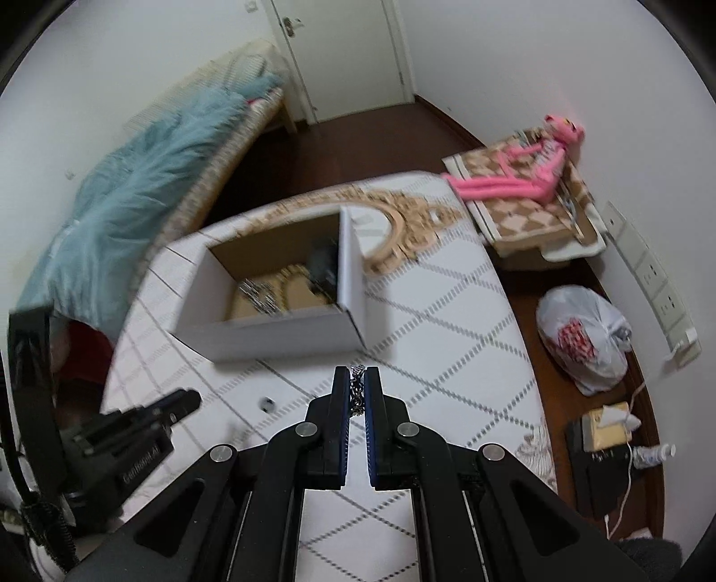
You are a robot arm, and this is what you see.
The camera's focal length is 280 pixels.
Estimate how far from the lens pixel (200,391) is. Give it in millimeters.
257 millimetres.
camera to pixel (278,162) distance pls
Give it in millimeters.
1621 millimetres.
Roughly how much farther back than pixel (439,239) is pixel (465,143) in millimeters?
982 millimetres.
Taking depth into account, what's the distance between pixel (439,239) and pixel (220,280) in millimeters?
264 millimetres.
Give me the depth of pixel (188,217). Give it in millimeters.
601 millimetres.
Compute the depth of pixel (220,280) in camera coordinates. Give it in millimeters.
309 millimetres.
